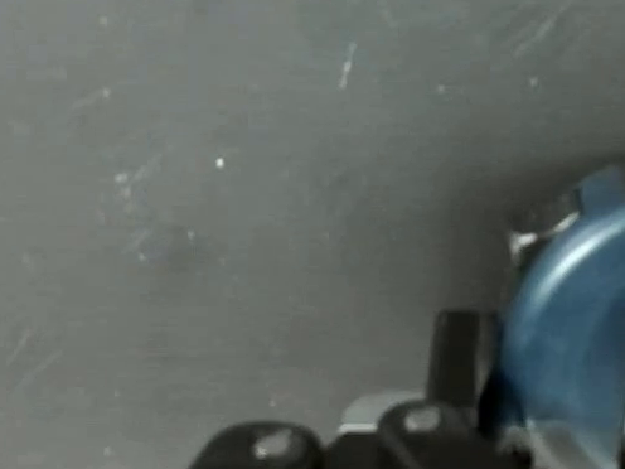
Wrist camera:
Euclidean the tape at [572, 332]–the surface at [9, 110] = 10.5 centimeters.
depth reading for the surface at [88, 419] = 19.4 centimeters.
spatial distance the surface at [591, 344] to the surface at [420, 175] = 4.2 centimeters.
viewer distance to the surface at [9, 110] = 17.5 centimeters.
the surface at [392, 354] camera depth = 17.3 centimeters.
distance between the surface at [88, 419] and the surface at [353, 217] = 7.0 centimeters.
